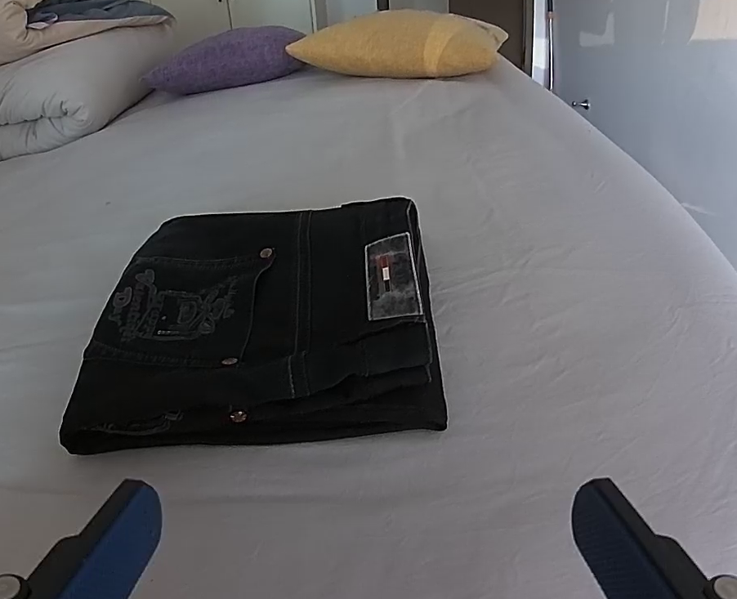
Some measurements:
Which of the two, the bed at pixel (528,546) or the spot at (463,274), is further from the camera? Return JSON.
Answer: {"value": "spot at (463,274)"}
Which is closer: the spot at (493,586), the spot at (407,470)? Return JSON.
Answer: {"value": "spot at (493,586)"}
Taking 0.09 m as the threshold, is the spot at (344,554) beyond it from the camera? Return JSON.
Answer: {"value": true}
Which is further off, the spot at (672,427) or the spot at (392,544)? Return JSON.
Answer: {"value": "spot at (672,427)"}
For this image, determine the depth of the spot at (632,554). [m] A rough figure will do. Return JSON.
Answer: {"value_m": 0.08}
Please determine how far apart the spot at (493,586) and the bed at pixel (528,546) are. [m] A rough figure will do. Return JSON.
Answer: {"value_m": 0.03}
